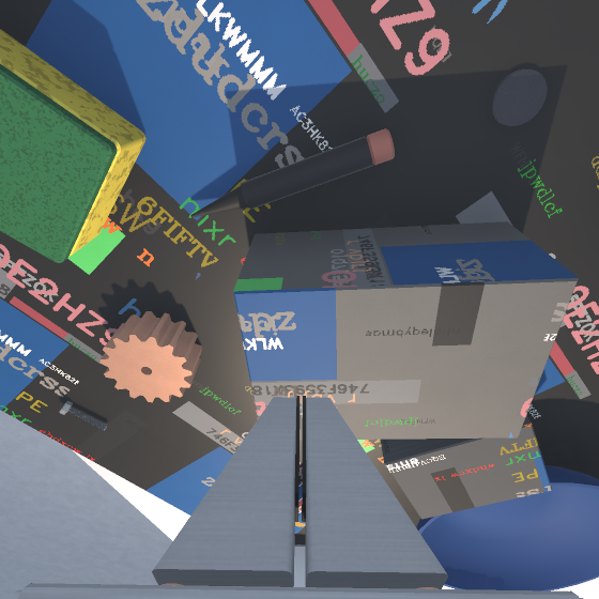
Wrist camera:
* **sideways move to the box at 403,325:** Right 3.9 centimetres
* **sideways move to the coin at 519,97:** Right 8.8 centimetres
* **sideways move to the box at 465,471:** Right 9.1 centimetres
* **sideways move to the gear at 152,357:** Left 8.3 centimetres
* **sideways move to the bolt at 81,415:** Left 15.5 centimetres
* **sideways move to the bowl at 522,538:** Right 18.9 centimetres
